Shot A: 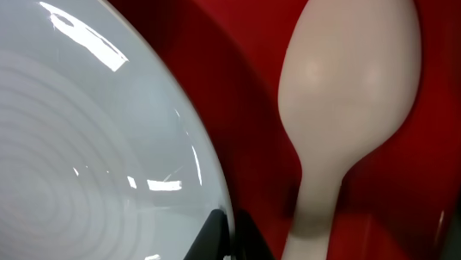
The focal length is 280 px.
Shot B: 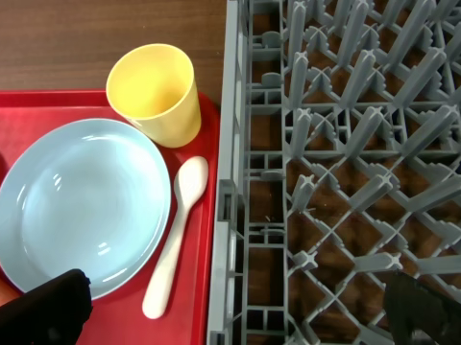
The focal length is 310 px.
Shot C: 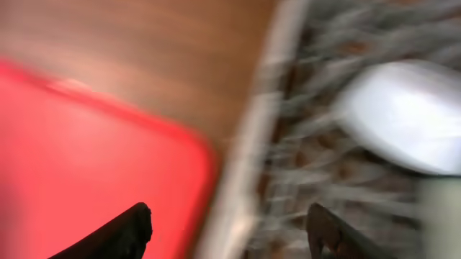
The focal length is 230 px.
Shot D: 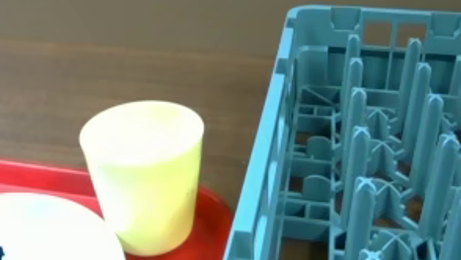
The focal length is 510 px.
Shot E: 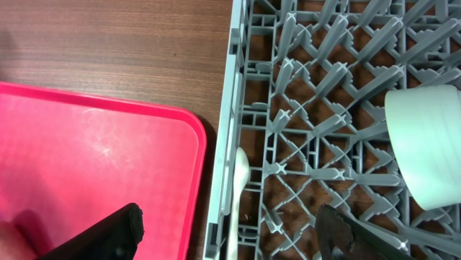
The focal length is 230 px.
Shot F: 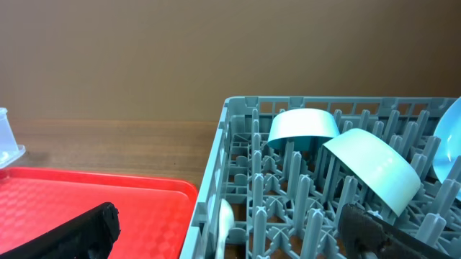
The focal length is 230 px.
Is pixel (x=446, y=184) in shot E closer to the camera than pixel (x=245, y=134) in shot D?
Yes
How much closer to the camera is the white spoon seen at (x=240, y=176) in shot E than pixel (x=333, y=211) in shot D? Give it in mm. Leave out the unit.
103
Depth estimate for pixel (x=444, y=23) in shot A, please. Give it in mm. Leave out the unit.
67
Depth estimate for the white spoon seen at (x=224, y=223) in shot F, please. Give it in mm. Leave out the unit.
271
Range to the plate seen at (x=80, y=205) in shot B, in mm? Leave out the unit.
326
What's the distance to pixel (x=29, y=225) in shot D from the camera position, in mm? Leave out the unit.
364
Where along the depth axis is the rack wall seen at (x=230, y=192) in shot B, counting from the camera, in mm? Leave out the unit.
226
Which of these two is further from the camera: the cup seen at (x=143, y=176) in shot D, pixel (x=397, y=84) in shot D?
pixel (x=397, y=84) in shot D
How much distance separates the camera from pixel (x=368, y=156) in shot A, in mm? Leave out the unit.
86
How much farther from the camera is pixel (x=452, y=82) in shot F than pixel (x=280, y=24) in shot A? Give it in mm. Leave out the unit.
460
